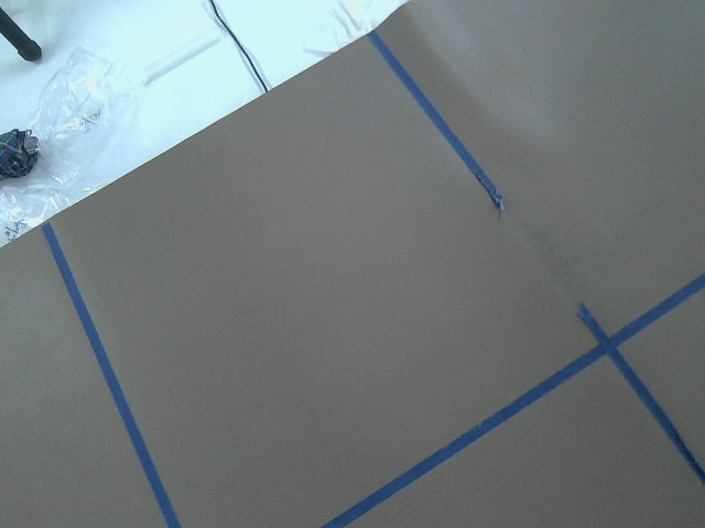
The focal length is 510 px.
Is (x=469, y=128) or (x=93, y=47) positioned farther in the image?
(x=93, y=47)

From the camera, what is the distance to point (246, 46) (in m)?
0.681

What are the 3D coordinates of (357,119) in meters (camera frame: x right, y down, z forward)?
(0.005, -0.152, 0.528)

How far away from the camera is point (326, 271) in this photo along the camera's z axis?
0.487 m

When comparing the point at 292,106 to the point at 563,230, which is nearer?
the point at 563,230

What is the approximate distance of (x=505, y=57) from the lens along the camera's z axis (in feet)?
1.749

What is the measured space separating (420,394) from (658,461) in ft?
0.659

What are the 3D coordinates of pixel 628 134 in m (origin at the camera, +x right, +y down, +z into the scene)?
(0.269, -0.130, 0.500)

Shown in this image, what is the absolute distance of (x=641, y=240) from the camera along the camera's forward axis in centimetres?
47.1

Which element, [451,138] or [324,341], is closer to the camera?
[324,341]

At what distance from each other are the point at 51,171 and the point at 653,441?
740mm

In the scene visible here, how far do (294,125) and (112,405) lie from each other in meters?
0.323

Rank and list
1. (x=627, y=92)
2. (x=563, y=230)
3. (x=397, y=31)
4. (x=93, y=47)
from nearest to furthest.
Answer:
(x=563, y=230) → (x=627, y=92) → (x=397, y=31) → (x=93, y=47)

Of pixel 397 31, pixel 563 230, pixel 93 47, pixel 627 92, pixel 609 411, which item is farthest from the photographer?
pixel 93 47

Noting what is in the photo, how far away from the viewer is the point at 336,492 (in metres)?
0.434

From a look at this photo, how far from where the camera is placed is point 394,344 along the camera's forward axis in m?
0.463

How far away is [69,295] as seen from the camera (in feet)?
1.647

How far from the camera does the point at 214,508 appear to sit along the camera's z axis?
1.436 ft

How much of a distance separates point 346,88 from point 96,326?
34.5cm

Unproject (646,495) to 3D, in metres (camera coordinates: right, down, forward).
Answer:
(0.238, 0.186, 0.415)

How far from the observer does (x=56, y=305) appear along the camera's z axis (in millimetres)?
500

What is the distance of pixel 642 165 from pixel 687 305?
0.138 metres

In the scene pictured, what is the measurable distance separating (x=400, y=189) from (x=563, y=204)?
15.5cm
